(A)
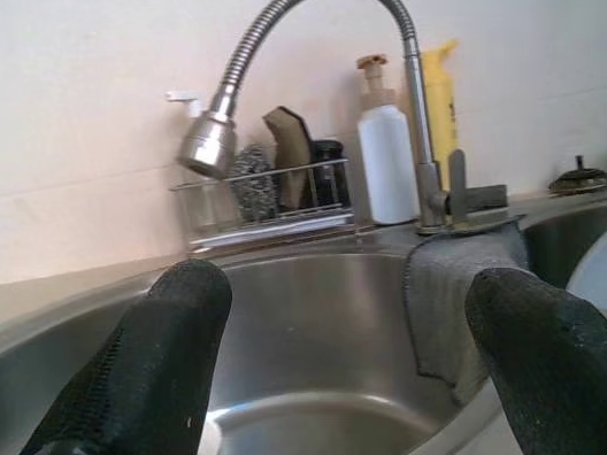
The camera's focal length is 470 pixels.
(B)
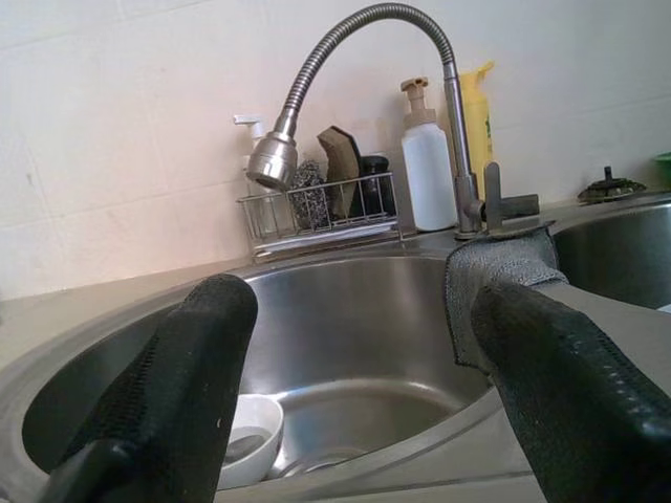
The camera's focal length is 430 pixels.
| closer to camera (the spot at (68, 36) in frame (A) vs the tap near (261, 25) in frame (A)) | the tap near (261, 25) in frame (A) |
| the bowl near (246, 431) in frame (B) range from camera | 45 centimetres |
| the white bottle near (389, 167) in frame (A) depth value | 54 centimetres |
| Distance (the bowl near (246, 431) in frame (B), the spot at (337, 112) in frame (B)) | 43 centimetres |
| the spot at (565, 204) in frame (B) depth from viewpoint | 59 centimetres |
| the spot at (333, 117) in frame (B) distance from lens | 61 centimetres |
